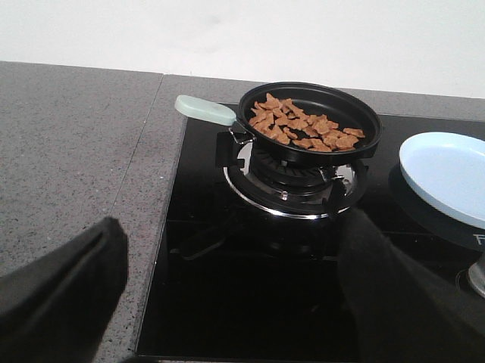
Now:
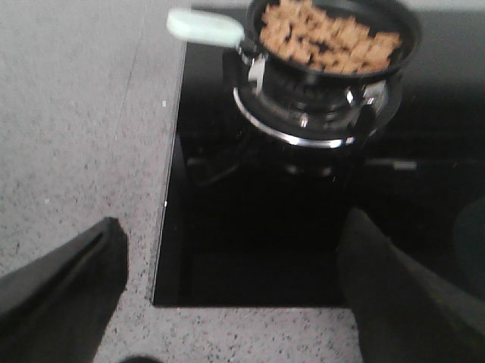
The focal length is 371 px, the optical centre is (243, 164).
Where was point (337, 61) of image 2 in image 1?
[312, 146]
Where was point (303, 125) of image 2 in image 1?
[284, 199]
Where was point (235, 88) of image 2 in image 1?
[225, 168]
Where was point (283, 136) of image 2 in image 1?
[266, 207]
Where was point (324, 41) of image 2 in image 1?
[302, 130]
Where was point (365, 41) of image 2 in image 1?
[335, 133]
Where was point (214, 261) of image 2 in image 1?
[198, 316]
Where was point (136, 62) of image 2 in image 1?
[139, 143]
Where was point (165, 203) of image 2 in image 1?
[155, 263]
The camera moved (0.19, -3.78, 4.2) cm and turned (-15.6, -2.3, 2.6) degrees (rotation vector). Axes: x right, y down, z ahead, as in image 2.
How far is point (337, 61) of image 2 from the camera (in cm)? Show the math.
Match in image 1: (312, 146)
Lens distortion: small
Without the rotation = (312, 146) rotated by (15.6, 2.3, -2.6) degrees = (328, 36)
Shift in y = 36 - 61 = -25 px
Pixels from centre = 36 - 164 = -128 px
Depth = (focal length * move down - pixels from centre * move ahead) / shift = (371 * (-3.78) - (-128) * 4.2) / (-25) = (-1402.38 - (-537.6)) / (-25) = -864.78 / (-25) = 34.6 cm
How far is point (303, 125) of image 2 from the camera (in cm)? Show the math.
Match in image 1: (284, 199)
Lens distortion: small
Without the rotation = (284, 199) rotated by (15.6, 2.3, -2.6) degrees = (299, 95)
Shift in y = 95 - 125 = -30 px
Pixels from centre = 95 - 164 = -69 px
Depth = (focal length * move down - pixels from centre * move ahead) / shift = (371 * (-3.78) - (-69) * 4.2) / (-30) = (-1402.38 - (-289.8)) / (-30) = -1112.58 / (-30) = 37.1 cm
